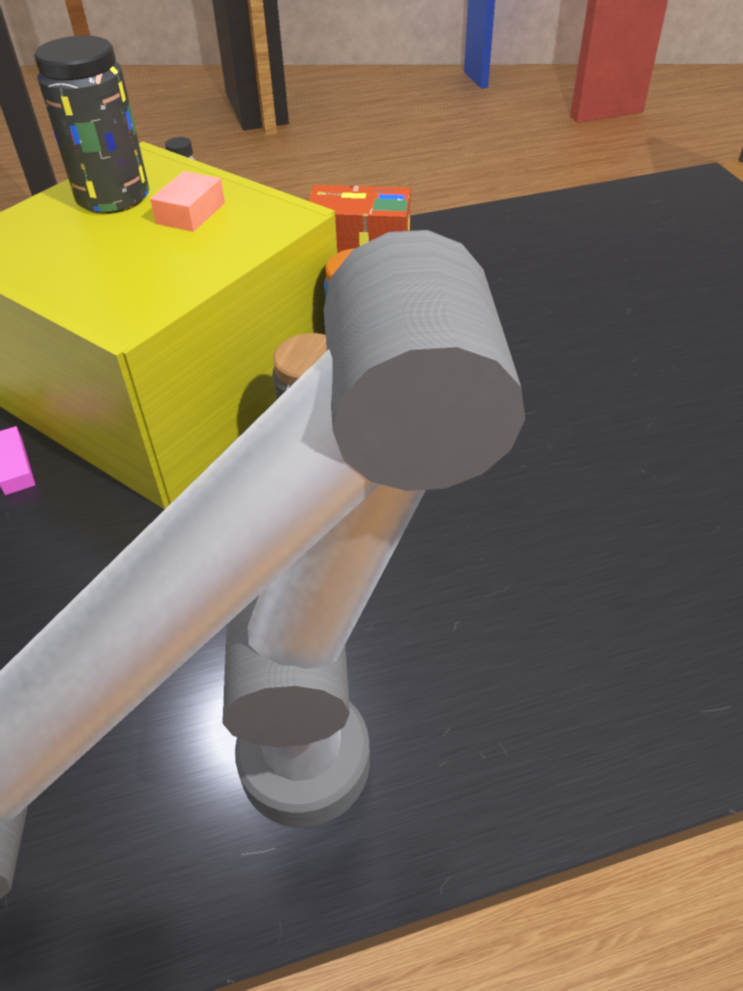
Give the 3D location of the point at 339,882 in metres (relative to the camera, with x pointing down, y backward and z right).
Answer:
(0.262, -0.549, -0.022)

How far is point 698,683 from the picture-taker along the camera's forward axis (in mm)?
643

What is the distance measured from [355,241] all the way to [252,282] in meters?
0.171

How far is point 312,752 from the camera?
535 millimetres

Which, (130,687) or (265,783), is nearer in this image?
(130,687)

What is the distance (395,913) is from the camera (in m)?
0.535

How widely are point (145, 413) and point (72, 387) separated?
0.093 metres

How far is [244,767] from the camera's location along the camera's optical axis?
568mm

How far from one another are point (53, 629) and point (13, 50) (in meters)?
2.412

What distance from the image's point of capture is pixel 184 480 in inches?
30.70

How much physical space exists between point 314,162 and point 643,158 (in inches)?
50.75

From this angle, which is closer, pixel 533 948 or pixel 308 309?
pixel 308 309

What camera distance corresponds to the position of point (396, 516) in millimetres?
368

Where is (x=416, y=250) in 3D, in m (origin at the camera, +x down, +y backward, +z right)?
(-0.099, -0.326, 0.018)

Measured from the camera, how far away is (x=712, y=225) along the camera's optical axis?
111.5 centimetres

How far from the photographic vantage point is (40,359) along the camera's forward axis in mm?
743

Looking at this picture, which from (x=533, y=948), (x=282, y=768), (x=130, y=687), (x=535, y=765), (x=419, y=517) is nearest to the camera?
(x=130, y=687)
